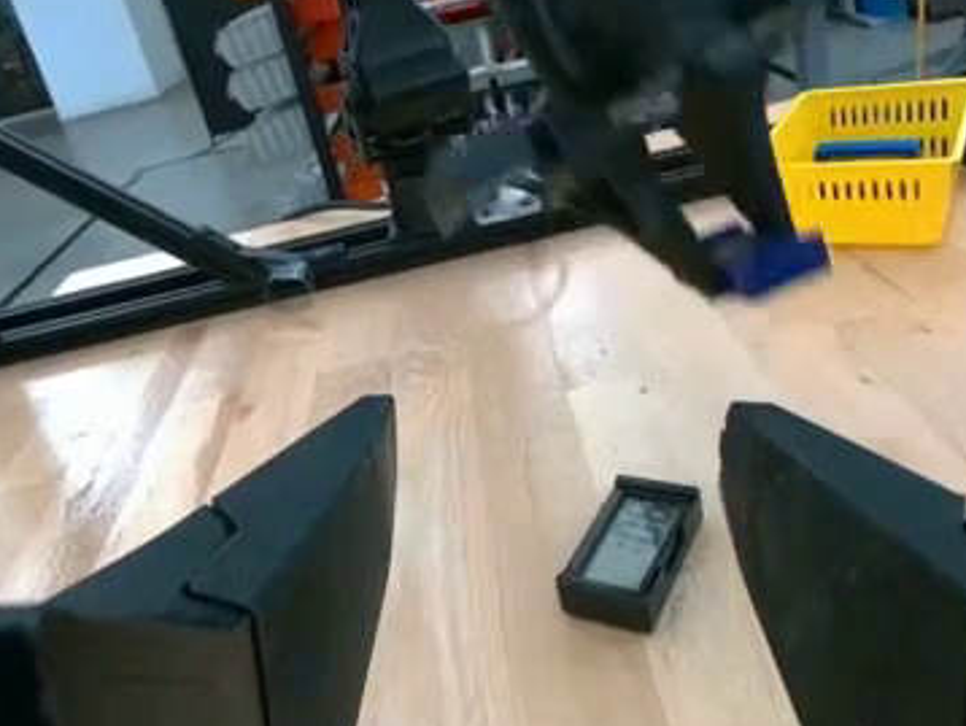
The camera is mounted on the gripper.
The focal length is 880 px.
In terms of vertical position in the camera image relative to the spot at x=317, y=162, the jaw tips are further down.
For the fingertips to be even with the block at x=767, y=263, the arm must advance 8.6 inches.
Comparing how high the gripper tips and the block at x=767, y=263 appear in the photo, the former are lower.
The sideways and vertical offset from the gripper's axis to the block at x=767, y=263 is 4.0 inches to the right and 2.2 inches down.
